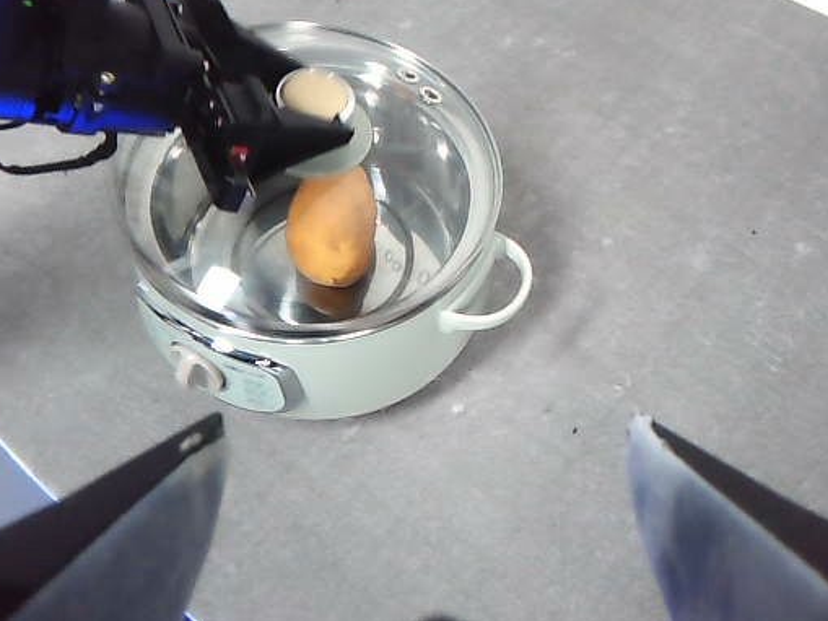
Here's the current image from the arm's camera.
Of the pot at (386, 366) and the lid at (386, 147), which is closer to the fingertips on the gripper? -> The pot.
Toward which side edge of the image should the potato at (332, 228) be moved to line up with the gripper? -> Right.
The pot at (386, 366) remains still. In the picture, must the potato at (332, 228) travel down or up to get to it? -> Down.
